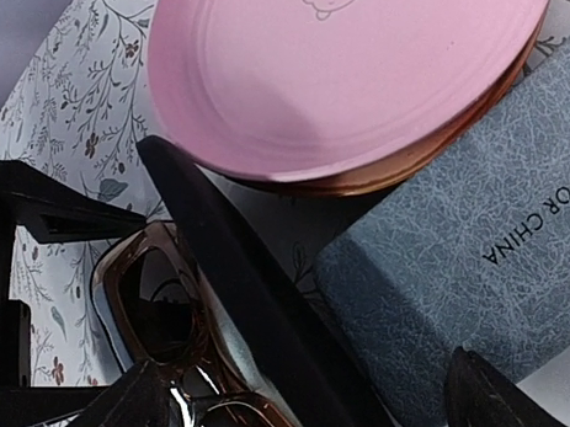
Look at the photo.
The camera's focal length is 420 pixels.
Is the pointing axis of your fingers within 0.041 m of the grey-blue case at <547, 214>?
no
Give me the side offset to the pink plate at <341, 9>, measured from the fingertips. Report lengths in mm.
16 mm right
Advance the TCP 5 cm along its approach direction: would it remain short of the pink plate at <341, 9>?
yes
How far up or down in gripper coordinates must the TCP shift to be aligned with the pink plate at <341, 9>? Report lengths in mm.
75 mm up
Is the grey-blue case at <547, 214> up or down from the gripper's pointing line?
up
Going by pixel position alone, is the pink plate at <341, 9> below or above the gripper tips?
above
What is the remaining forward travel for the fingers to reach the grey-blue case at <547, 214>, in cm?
1.9 cm
